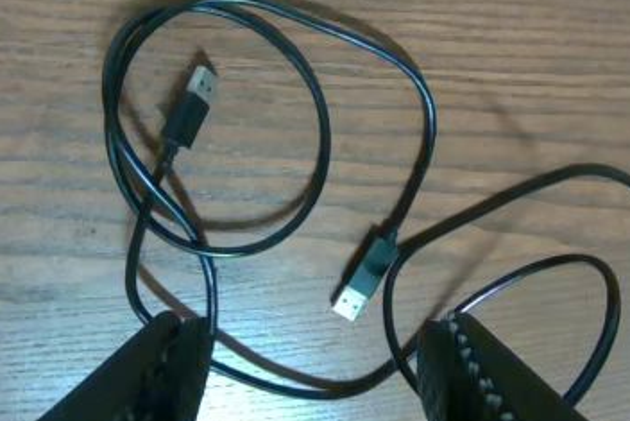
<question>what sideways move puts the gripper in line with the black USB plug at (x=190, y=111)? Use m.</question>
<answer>0.051 m to the left</answer>
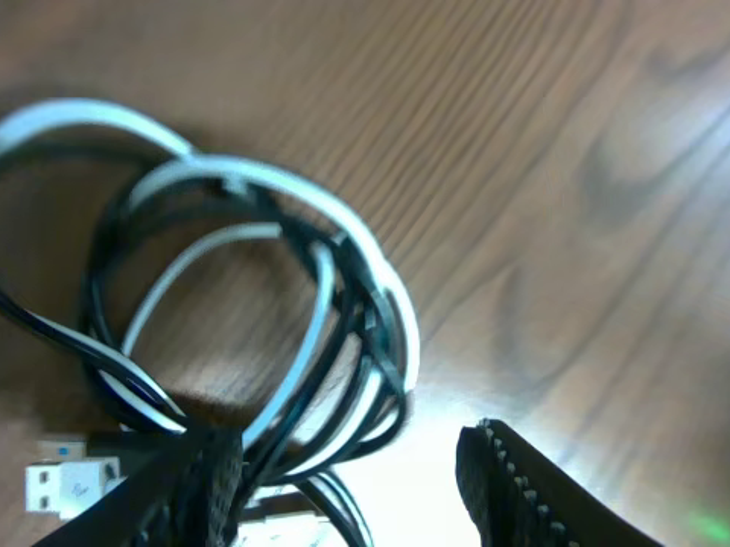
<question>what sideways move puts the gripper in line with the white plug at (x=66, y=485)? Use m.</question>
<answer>0.085 m to the left</answer>
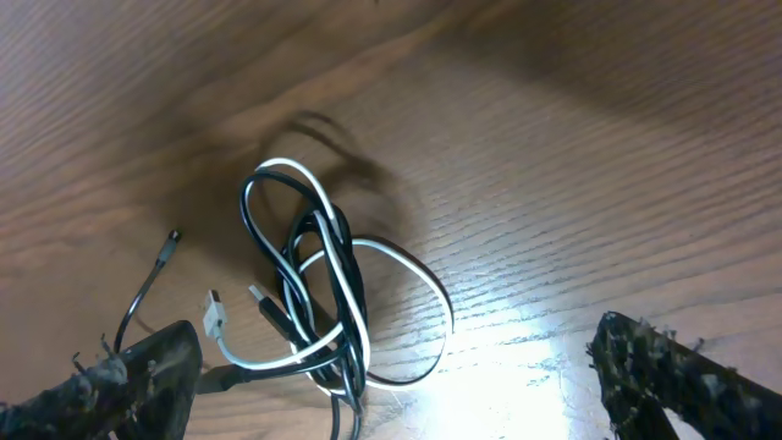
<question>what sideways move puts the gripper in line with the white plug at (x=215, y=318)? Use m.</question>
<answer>0.117 m to the left</answer>
